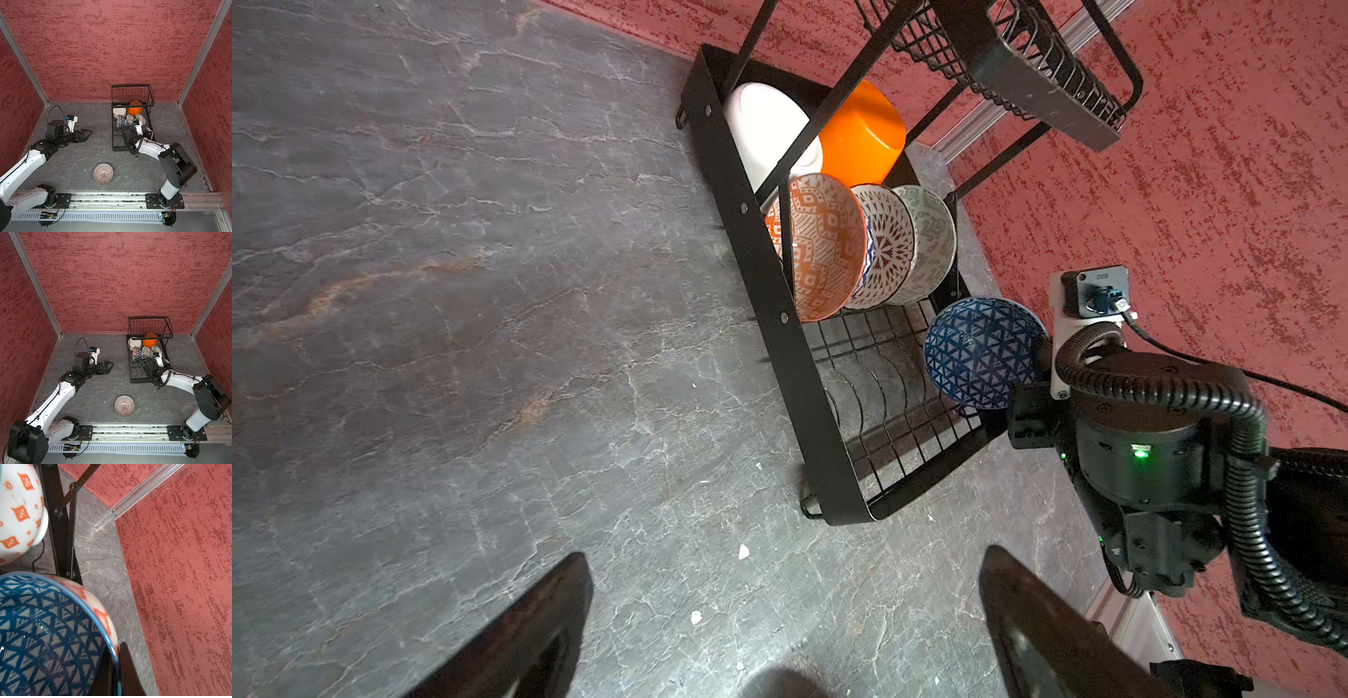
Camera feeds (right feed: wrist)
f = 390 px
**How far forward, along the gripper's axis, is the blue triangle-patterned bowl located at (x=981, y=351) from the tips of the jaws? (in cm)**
30 cm

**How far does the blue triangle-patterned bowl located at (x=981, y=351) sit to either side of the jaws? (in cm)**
21 cm to the right

